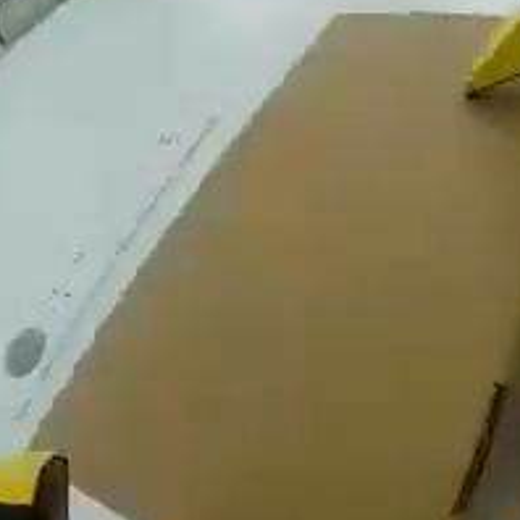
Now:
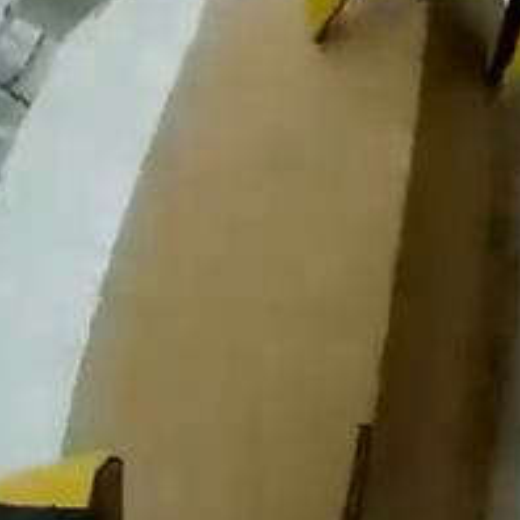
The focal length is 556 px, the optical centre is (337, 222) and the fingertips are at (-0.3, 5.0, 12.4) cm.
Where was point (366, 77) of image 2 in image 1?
[519, 144]
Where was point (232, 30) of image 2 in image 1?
[363, 50]
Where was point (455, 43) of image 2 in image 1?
out of view
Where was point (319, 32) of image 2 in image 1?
[475, 90]
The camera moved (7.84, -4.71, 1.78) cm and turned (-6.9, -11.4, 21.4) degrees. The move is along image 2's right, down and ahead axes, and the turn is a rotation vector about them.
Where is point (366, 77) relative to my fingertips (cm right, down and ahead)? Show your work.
Same point in image 1: (519, 144)
Lens distortion: small
Corrected for the turn = (519, 144) rotated by (6.9, 11.4, -21.4) degrees = (597, -26)
Disparity in x = 597 - 366 = 231 px
Pixels from centre = 597 - 337 = 260 px
Depth = (focal length * move right - pixels from centre * move ahead) / disparity = (556 * 7.84 - 260 * 1.78) / 231 = (4359.04 - 462.8) / 231 = 3896.24 / 231 = 16.9 cm
Right of the camera = (x - centre x) * depth / focal length = (366 - 337) * 16.9 / 556 = 0.9 cm
Down from the camera = (y - centre y) * depth / focal length = (77 - 222) * 16.9 / 556 = -4.4 cm
Offset = (right, down, depth) - fingertips = (0.9, -4.4, 16.9) - (-0.3, 5.0, 12.4) = (1.2, -9.4, 4.5) cm
Between the fingers? no
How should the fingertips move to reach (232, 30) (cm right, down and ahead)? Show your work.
Same point in image 1: (363, 50)
Lens distortion: significant, but it mostly cancels in the depth
Corrected for the turn = (363, 50) rotated by (6.9, 11.4, -21.4) degrees = (395, -48)
Disparity in x = 395 - 232 = 163 px
Pixels from centre = 395 - 337 = 58 px
Depth = (focal length * move right - pixels from centre * move ahead) / disparity = (556 * 7.84 - 58 * 1.78) / 163 = (4359.04 - 103.24) / 163 = 4255.8 / 163 = 26.1 cm
Right of the camera ≈ -5.2 cm
Down from the camera ≈ -9.5 cm
Offset = (right, down, depth) - fingertips = (-5.2, -9.5, 26.1) - (-0.3, 5.0, 12.4) = (-4.9, -14.5, 13.7) cm
Between the fingers? no
